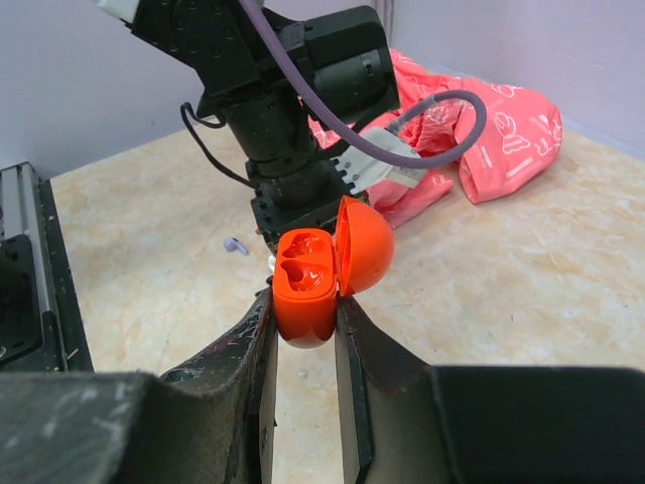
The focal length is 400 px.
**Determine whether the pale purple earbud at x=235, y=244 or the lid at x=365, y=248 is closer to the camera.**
the lid

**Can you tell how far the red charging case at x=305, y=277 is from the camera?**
131 millimetres

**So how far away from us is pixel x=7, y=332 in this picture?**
400 millimetres

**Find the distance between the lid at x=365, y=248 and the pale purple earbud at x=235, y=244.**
370 millimetres

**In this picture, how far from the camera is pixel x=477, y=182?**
473 millimetres

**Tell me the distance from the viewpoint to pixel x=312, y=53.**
250 millimetres

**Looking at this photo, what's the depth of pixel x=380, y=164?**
337 millimetres

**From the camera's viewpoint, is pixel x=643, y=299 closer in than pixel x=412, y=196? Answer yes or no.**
yes

